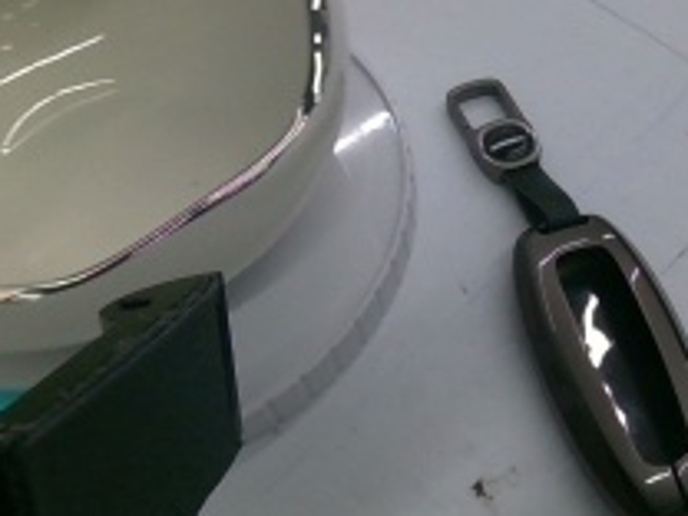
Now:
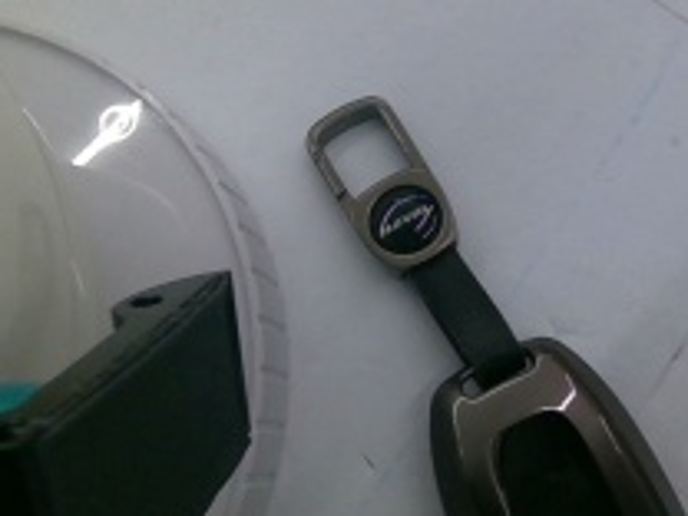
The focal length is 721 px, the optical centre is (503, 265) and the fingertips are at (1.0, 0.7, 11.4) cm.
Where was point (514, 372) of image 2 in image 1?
[574, 224]
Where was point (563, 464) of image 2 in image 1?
[605, 282]
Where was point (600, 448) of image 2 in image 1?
[630, 272]
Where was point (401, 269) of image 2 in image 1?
[502, 170]
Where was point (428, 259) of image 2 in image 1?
[521, 166]
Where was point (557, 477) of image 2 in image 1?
[600, 288]
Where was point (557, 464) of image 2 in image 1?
[600, 281]
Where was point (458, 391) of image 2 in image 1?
[533, 232]
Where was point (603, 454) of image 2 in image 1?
[632, 277]
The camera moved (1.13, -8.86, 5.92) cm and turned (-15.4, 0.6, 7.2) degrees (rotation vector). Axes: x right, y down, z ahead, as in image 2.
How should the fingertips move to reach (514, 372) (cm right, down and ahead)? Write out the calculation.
Match in image 1: (574, 224)
Lens distortion: small
Without the rotation = (574, 224) rotated by (15.4, -0.6, -7.2) degrees = (551, 13)
Disparity in y = 13 − 372 = -359 px
Pixels from centre = 13 − 265 = -252 px
Depth = (focal length × move down − pixels from centre × move ahead) ÷ disparity = (721 × (-8.86) − (-252) × 5.92) ÷ (-359) = (-6388.06 − (-1491.84)) ÷ (-359) = -4896.22 ÷ (-359) = 13.6 cm
Right of the camera = (x − centre x) × depth ÷ focal length = (514 − 503) × 13.6 ÷ 721 = 0.2 cm
Down from the camera = (y − centre y) × depth ÷ focal length = (372 − 265) × 13.6 ÷ 721 = 2.0 cm
From the fingertips = (right, down, depth) − fingertips = (0.2, 2.0, 13.6) − (1.0, 0.7, 11.4) = (-0.8, 1.3, 2.2) cm
If I closed now, would that point be between the fingertips? no
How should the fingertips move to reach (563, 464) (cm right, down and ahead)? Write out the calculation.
Match in image 1: (605, 282)
Lens distortion: small
Without the rotation = (605, 282) rotated by (15.4, -0.6, -7.2) degrees = (589, 72)
Disparity in y = 72 − 464 = -392 px
Pixels from centre = 72 − 265 = -193 px
Depth = (focal length × move down − pixels from centre × move ahead) ÷ disparity = (721 × (-8.86) − (-193) × 5.92) ÷ (-392) = (-6388.06 − (-1142.56)) ÷ (-392) = -5245.5 ÷ (-392) = 13.4 cm
Right of the camera = (x − centre x) × depth ÷ focal length = (563 − 503) × 13.4 ÷ 721 = 1.1 cm
Down from the camera = (y − centre y) × depth ÷ focal length = (464 − 265) × 13.4 ÷ 721 = 3.7 cm
From the fingertips = (right, down, depth) − fingertips = (1.1, 3.7, 13.4) − (1.0, 0.7, 11.4) = (0.1, 3.0, 2.0) cm
If I closed now, would that point be between the fingertips? no
